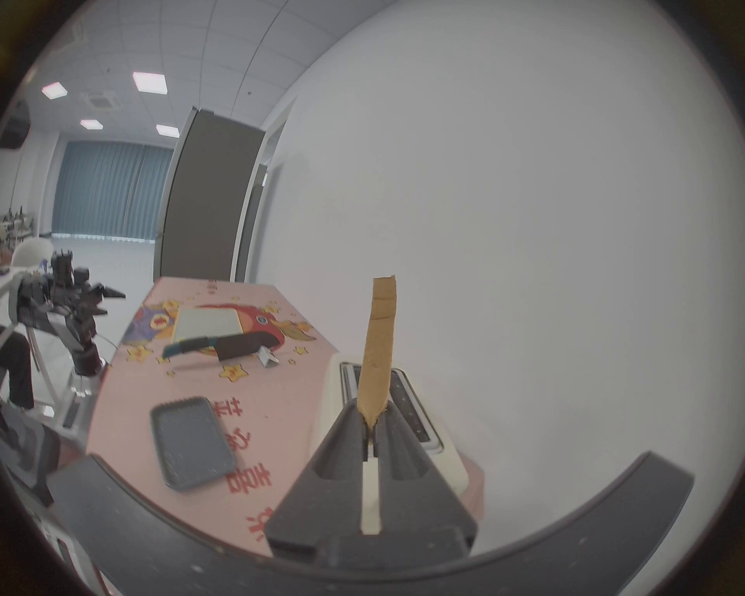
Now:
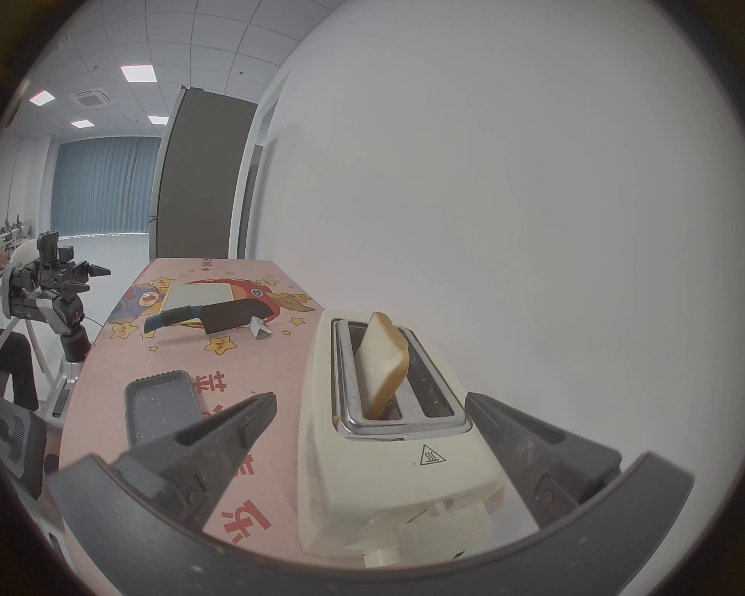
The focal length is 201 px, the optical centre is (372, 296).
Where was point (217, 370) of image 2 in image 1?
[232, 396]
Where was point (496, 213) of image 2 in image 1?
[478, 270]
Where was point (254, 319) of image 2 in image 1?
[262, 348]
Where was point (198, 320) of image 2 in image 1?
[212, 348]
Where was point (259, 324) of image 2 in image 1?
[267, 353]
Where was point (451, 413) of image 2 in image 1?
[428, 440]
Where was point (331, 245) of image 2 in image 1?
[333, 280]
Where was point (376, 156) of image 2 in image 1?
[376, 203]
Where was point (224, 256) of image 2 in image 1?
[227, 276]
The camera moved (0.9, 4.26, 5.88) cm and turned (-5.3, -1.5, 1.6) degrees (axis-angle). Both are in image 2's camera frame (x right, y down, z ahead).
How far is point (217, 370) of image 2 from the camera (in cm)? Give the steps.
Same point in image 1: (232, 396)
Lens distortion: too large to triangulate
Depth ≈ 26.9 cm
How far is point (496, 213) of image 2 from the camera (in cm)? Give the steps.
Same point in image 1: (478, 270)
Lens distortion: too large to triangulate
Depth ≈ 26.0 cm
